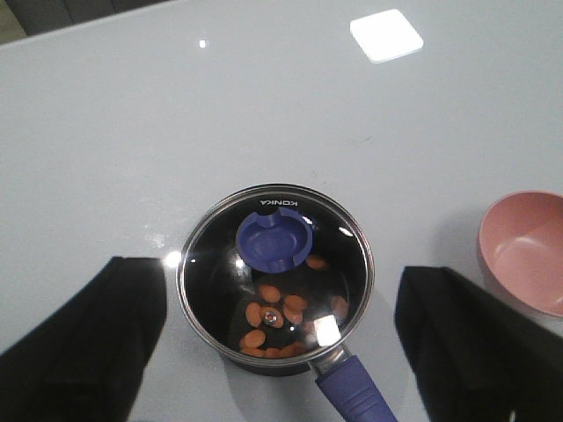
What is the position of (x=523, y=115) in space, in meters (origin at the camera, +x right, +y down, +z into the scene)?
(0.323, -0.104, 0.585)

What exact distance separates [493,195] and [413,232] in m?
0.113

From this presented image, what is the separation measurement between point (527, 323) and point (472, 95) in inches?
23.20

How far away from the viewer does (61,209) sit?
51.6cm

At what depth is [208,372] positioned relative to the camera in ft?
1.359

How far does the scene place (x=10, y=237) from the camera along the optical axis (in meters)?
0.496

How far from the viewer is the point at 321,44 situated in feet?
2.204

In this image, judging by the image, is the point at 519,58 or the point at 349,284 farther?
the point at 519,58

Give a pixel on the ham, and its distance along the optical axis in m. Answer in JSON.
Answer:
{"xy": [279, 315], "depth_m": 0.433}

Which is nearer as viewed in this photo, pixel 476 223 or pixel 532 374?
pixel 532 374

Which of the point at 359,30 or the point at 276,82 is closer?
the point at 276,82

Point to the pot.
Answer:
(275, 279)

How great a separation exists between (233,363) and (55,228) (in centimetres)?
26.1

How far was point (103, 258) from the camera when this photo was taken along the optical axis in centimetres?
48.1

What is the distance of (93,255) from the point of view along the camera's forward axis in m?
0.484

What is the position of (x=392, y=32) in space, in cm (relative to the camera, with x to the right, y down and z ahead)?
(17.3, -25.2, 68.3)

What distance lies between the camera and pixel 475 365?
0.080 meters

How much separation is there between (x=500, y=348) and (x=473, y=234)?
17.45 inches

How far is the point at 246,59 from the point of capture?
65.6 centimetres
